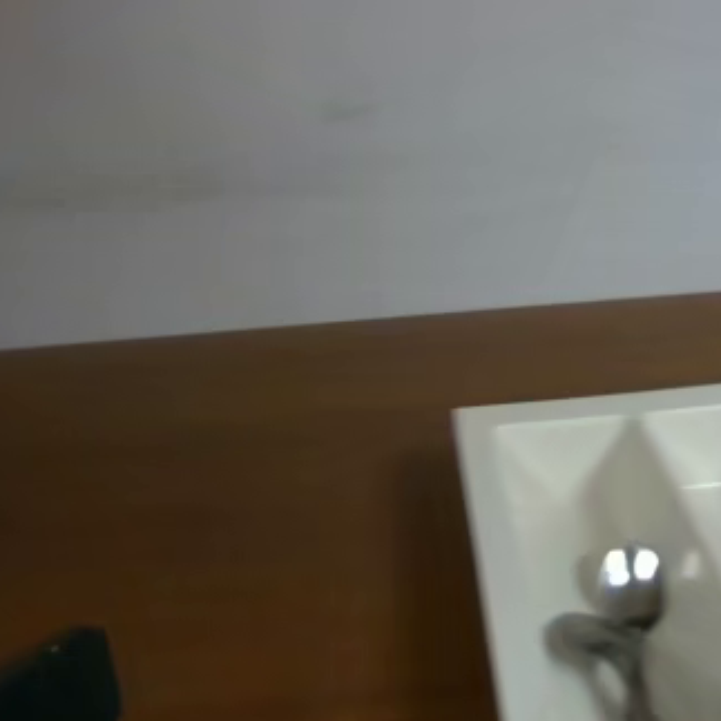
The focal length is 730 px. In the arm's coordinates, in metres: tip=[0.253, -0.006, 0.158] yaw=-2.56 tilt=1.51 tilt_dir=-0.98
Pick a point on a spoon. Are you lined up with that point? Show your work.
Spoon: pixel (621, 585)
Spot straight below the gripper: below the picture
Gap right in the picture ~ 0.059 m
Gap up in the picture ~ 0.167 m
Picture right, in the arm's axes = (cos(yaw), sin(yaw)) = (cos(-2.56), sin(-2.56)) = (-0.836, -0.549)
Picture up, in the arm's axes = (-sin(yaw), cos(yaw)) = (0.549, -0.836)
Move = gap right * picture right + gap up * picture up = 0.059 * (-0.836, -0.549) + 0.167 * (0.549, -0.836) = (0.042, -0.172) m
New position = tip + move = (0.253, -0.006) + (0.042, -0.172) = (0.295, -0.178) m
Distance to move = sqrt(0.042**2 + (-0.172)**2) = 0.177 m
Lined up (within 0.02 m)? 0.177 >= 0.02, so no
